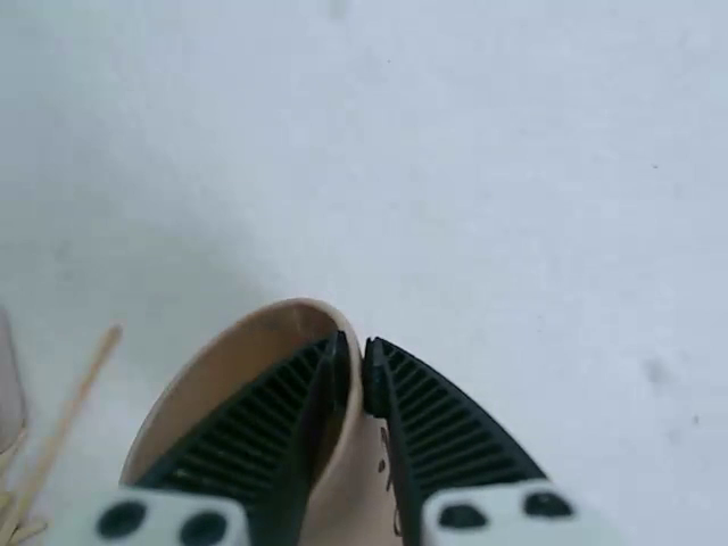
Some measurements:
Input: 46 centimeters: is the point at 620,283 farther than that from the camera?
Output: nope
Input: How far is the point at 396,341 from me, looking through this camera, in centimetres? Reply in plain English.
Output: Depth: 23.0 centimeters.
Input: How far away from the viewer does the point at 656,231 sit, in centimetres? Reply in plain English.
Output: Roughly 23.0 centimeters.
